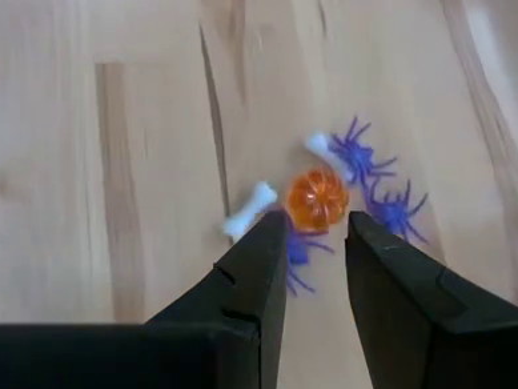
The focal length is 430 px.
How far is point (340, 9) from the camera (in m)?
0.200
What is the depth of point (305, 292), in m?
0.165
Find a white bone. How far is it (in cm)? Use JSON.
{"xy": [264, 197], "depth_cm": 17.0}
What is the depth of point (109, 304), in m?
0.151
